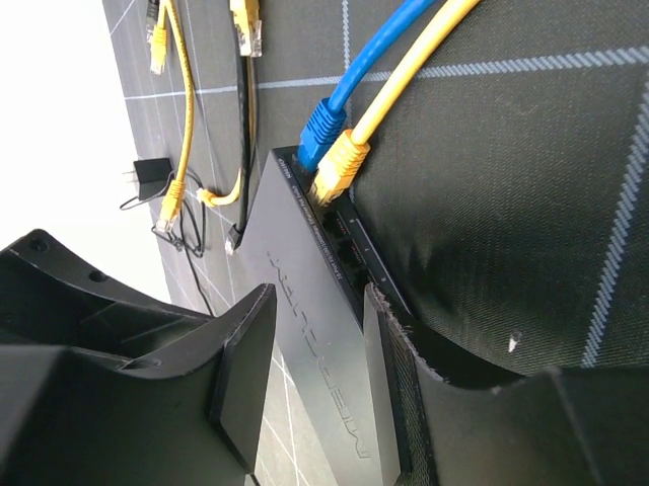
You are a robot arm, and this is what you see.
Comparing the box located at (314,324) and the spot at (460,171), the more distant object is the box located at (314,324).
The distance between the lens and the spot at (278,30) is 20 cm.
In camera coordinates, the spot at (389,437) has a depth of 9 cm.
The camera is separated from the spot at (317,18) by 16 cm.
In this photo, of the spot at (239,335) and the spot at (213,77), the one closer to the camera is the spot at (239,335).
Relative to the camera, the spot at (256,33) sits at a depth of 21 cm.
